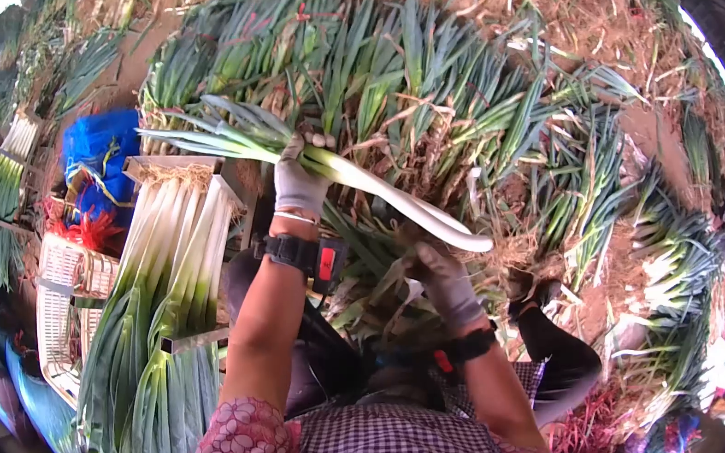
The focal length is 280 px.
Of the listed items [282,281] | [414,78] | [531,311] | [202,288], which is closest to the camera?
[282,281]

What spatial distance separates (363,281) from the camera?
2.084 ft

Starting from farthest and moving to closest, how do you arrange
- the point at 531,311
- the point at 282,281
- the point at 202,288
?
the point at 531,311, the point at 202,288, the point at 282,281

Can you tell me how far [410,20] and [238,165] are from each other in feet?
2.48

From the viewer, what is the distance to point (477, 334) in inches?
13.67

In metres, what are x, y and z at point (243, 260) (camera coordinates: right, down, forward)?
(-0.169, 0.050, 0.377)

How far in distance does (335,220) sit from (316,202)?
0.36 metres

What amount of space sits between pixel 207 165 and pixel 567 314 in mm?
1120

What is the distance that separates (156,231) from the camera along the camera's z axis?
47.2 centimetres

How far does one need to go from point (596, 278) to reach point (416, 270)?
0.85m

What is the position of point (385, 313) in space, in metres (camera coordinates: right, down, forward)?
(0.050, 0.187, 0.591)

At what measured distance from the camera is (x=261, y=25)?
2.530ft

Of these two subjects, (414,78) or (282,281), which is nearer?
(282,281)

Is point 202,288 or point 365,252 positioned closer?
point 202,288

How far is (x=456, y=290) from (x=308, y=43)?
2.799 feet

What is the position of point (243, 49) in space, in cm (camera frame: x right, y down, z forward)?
(-41.1, -59.9, 76.8)

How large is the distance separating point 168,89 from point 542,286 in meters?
1.34

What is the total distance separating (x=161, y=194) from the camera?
1.704 feet

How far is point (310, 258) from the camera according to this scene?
1.100ft

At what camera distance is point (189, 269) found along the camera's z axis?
1.473 ft

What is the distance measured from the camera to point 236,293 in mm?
378

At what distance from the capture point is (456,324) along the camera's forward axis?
1.184 ft
